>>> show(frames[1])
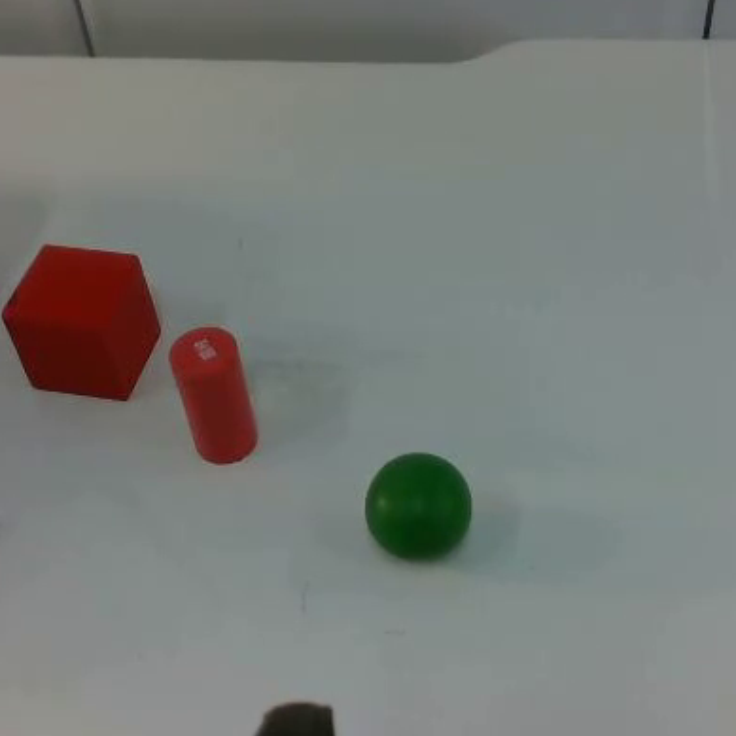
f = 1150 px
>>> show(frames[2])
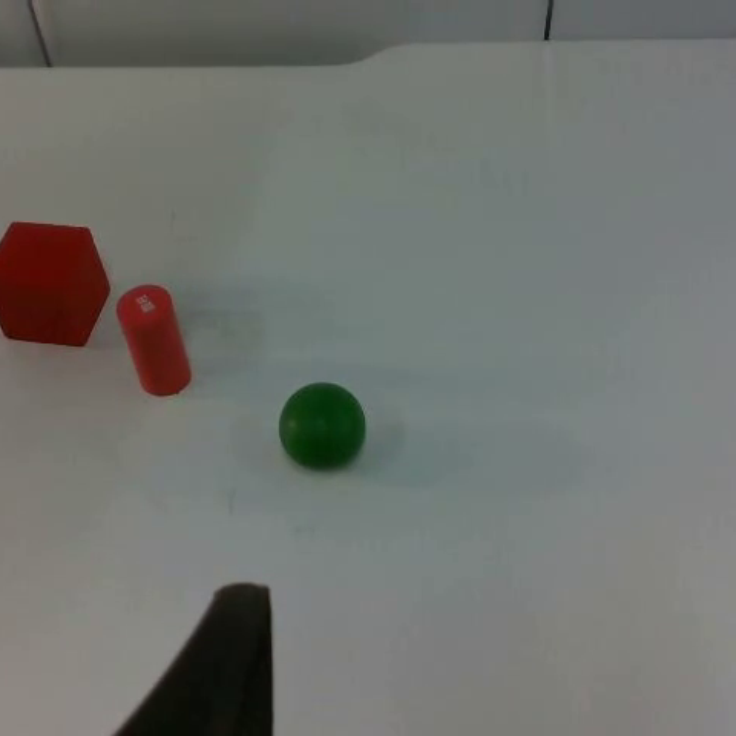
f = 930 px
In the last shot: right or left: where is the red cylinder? left
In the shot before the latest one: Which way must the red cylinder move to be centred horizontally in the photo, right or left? right
